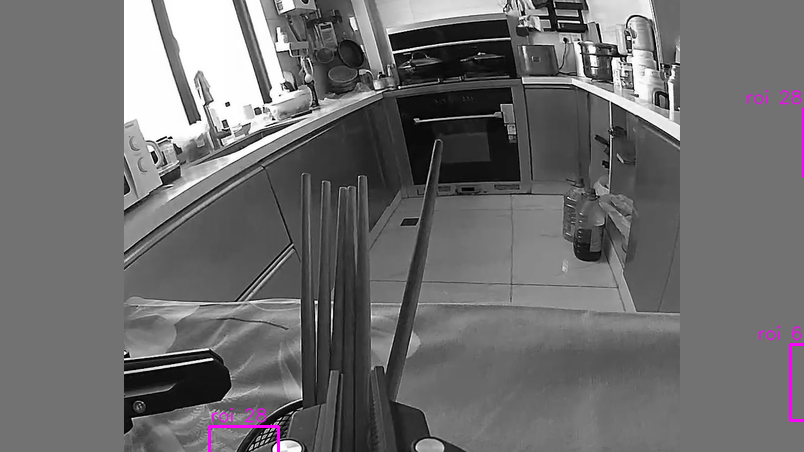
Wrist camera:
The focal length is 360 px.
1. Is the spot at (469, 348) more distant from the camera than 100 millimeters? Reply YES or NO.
YES
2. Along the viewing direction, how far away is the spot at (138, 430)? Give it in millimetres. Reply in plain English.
Close to 235 millimeters.
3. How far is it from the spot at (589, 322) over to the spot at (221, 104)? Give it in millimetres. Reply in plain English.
1755 millimeters or so.
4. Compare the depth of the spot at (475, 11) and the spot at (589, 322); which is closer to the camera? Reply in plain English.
The spot at (589, 322), it seems.
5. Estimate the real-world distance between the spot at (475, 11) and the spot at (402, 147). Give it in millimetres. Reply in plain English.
Approximately 1243 millimeters.
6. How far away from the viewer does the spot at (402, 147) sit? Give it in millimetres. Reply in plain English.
2413 millimeters.
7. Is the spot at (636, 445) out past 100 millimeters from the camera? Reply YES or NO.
YES
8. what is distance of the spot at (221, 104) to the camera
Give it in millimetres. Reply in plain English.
1519 millimeters from the camera.
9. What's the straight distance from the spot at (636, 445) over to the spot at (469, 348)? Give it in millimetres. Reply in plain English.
Roughly 161 millimeters in a straight line.
